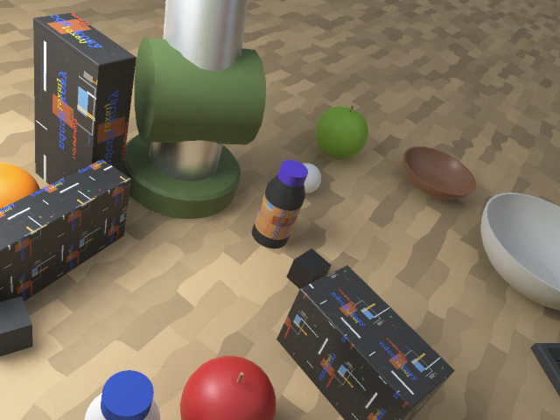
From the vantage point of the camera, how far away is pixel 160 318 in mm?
492

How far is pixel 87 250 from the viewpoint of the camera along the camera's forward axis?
1.671ft

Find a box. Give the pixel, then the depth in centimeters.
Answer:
(79, 96), 48.2 centimeters

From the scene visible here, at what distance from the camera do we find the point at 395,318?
468 mm

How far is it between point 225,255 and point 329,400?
0.623 ft

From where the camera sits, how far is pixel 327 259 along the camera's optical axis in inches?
24.33

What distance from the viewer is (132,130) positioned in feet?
2.293

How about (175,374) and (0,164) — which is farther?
(0,164)

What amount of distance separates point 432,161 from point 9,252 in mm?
630

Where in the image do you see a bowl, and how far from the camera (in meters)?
(437, 173), 0.831 meters

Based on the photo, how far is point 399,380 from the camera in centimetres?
41.9

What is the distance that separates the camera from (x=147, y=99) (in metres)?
0.531

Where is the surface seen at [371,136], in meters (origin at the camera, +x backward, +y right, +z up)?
(-0.872, 0.151, 0.121)

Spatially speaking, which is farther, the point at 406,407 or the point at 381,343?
the point at 381,343

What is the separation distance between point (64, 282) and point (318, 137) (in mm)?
414

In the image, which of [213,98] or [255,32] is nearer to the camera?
[213,98]

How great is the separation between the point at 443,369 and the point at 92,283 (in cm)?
32.5

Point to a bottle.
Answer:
(280, 206)

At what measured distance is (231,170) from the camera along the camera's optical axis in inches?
25.04

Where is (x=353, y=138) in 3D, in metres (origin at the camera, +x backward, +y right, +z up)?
(-0.746, 0.103, 0.101)
